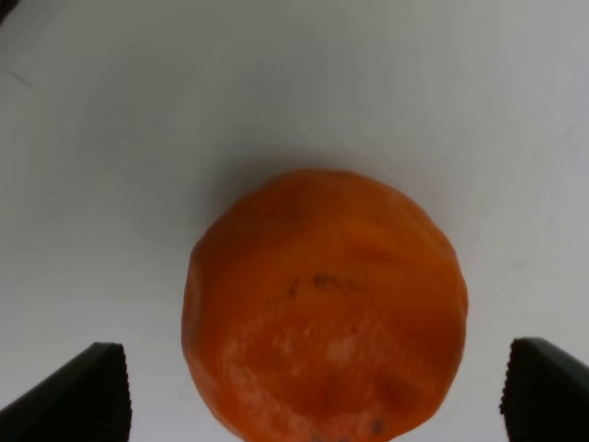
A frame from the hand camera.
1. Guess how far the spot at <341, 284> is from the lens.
12.0 centimetres
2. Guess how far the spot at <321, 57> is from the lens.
15.5 centimetres
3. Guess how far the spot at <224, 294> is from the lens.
12.7 centimetres
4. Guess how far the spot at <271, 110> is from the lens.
15.9 centimetres
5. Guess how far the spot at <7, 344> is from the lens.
17.8 centimetres
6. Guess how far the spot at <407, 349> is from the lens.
12.6 centimetres
